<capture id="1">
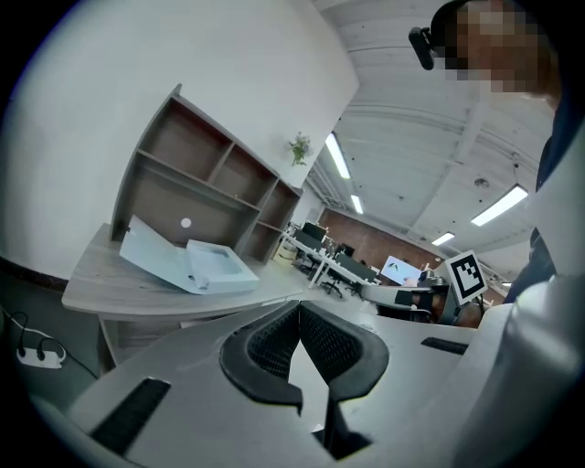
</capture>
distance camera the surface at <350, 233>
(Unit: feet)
Around 15.3 feet
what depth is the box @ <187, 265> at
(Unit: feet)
Around 1.6 feet
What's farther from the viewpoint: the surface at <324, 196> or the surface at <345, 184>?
The surface at <324, 196>
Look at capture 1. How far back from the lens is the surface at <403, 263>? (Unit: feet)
Around 11.9 feet
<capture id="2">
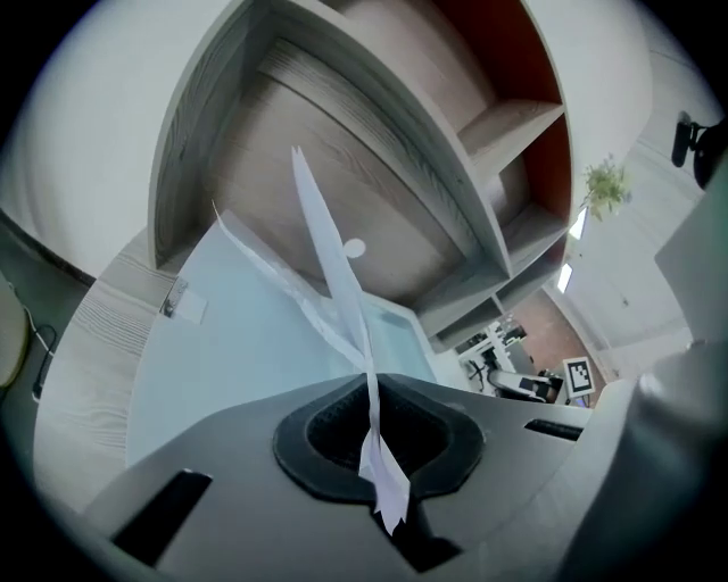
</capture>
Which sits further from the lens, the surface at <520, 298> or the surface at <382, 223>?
The surface at <520, 298>
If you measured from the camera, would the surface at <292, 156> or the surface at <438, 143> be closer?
The surface at <438, 143>
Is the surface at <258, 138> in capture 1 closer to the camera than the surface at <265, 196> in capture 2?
No
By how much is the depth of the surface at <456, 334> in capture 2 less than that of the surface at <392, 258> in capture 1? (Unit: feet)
10.5 feet
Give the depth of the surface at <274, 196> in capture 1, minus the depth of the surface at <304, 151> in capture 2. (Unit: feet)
2.4 feet
